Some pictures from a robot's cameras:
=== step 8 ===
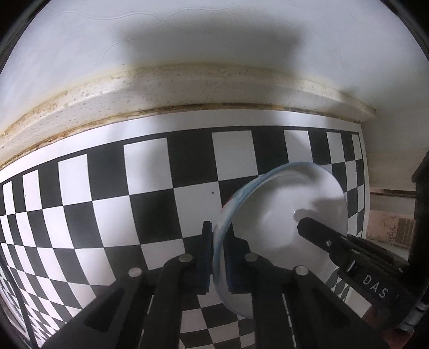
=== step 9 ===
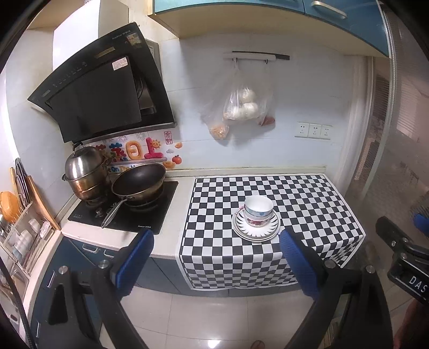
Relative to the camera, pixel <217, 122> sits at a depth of 75.7cm.
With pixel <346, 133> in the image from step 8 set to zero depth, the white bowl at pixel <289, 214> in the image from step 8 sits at -5.3cm.
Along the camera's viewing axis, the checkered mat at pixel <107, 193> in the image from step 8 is 13.5cm out.
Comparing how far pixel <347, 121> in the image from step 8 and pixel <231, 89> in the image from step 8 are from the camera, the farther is pixel <347, 121> in the image from step 8.
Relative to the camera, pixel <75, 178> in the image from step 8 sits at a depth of 12.6cm.
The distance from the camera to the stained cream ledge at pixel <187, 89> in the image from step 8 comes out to 13.5cm.
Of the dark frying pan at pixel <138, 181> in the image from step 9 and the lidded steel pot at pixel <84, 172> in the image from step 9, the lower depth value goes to the lidded steel pot.
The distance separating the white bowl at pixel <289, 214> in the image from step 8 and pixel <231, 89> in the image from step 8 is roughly 13.8cm.
